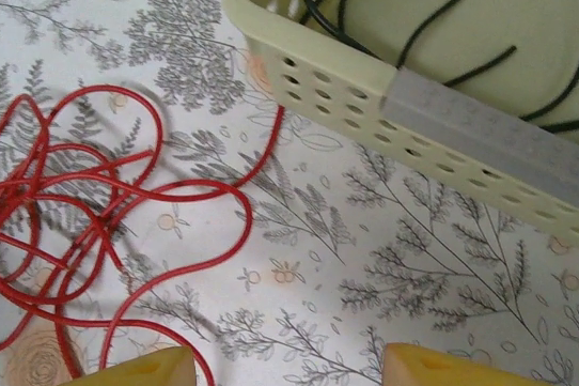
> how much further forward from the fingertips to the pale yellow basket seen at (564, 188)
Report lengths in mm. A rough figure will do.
37
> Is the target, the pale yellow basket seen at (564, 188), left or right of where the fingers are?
right
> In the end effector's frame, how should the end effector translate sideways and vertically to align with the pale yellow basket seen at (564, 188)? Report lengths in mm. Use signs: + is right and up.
[78, 27]
